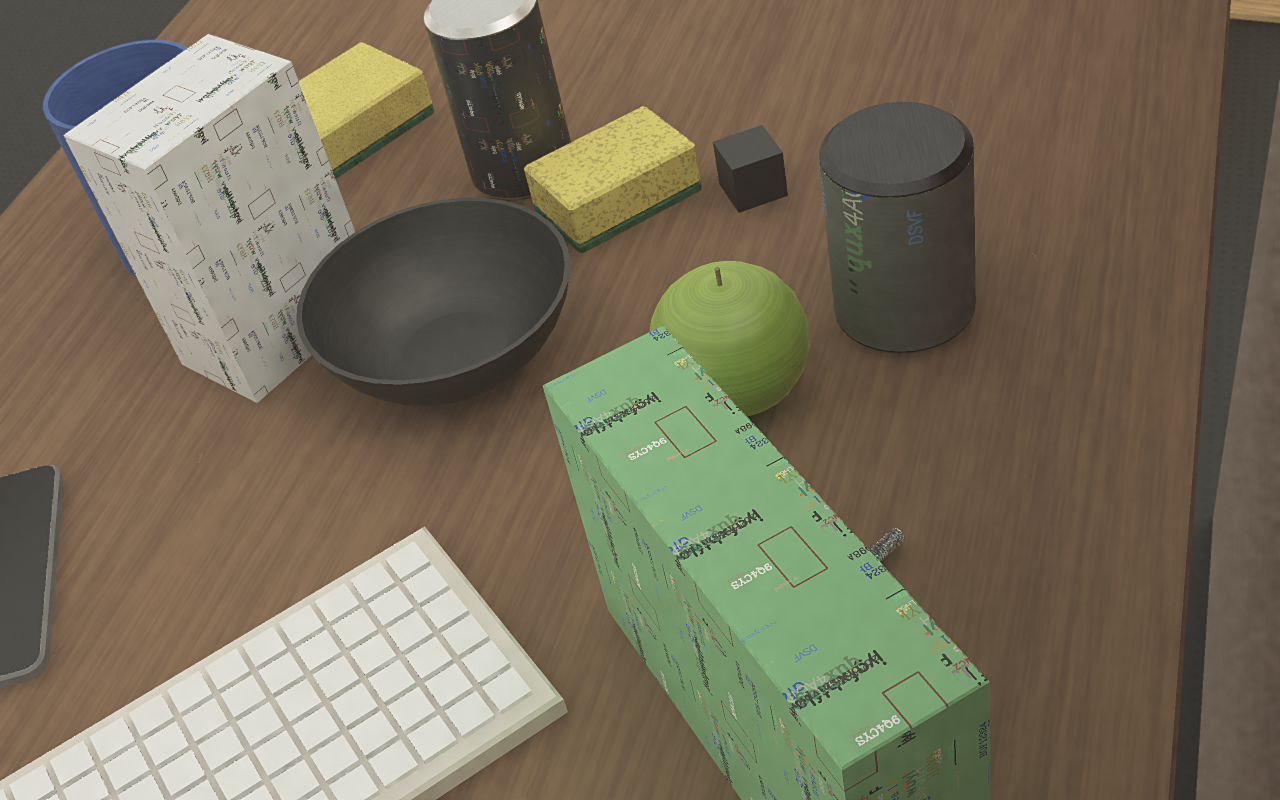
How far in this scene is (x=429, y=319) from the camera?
0.87m

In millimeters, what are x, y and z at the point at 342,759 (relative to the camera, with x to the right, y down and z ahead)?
(-127, 153, 654)

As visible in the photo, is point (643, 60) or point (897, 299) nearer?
point (897, 299)

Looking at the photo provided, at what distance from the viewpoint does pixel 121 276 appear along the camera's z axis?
0.95 meters

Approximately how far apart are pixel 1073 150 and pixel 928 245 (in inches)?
7.81

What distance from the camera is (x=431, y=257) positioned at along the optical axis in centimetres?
87.8

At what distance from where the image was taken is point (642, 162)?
0.89 meters

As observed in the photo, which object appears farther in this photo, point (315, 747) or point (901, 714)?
point (315, 747)

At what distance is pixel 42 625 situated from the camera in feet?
2.45

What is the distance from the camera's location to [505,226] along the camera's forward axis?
2.831 ft

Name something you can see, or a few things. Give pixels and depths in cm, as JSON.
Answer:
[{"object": "can", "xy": [900, 225], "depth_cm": 73.0}, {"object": "cube", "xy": [750, 168], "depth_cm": 88.0}]

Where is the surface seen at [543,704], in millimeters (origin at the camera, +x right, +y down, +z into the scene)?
(-42, 131, 660)

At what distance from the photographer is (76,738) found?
27.11 inches

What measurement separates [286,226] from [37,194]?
0.31 metres

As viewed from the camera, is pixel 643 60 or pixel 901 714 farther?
pixel 643 60

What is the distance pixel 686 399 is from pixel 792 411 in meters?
0.20

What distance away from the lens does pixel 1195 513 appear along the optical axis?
1854mm

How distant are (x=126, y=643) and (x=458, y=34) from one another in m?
0.37
